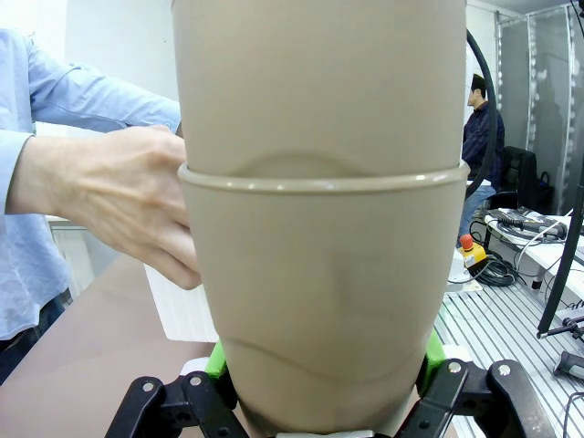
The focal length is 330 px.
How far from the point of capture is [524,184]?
234.5 cm

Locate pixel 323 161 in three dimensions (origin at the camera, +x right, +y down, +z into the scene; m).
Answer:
(0.006, -0.012, 0.061)

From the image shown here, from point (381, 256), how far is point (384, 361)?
0.03 meters

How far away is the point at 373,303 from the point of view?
0.07 meters

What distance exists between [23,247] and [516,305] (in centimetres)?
108.7

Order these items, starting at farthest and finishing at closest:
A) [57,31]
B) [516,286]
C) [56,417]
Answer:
[57,31] → [516,286] → [56,417]

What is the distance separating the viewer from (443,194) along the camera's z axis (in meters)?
0.07

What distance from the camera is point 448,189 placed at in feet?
0.22

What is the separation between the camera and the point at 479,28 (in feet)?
10.28

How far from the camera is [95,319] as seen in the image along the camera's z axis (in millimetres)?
475

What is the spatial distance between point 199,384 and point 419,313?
2.80 inches

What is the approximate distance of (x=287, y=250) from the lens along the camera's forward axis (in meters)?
0.07

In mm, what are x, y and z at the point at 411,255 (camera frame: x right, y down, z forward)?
(26, 7, 69)

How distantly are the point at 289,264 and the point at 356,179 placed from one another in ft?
0.07

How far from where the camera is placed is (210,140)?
0.220 feet

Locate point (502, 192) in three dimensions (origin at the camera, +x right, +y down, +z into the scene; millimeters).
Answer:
(1841, -299, 2510)

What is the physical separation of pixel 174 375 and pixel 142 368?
5.0 centimetres

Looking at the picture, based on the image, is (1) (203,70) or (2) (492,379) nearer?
(1) (203,70)

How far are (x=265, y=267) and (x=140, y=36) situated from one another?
304.0cm

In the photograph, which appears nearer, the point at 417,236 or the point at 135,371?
the point at 417,236

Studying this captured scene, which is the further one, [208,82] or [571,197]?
[571,197]

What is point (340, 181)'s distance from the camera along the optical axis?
0.06m

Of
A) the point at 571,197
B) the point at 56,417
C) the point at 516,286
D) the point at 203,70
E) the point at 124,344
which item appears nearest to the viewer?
the point at 203,70
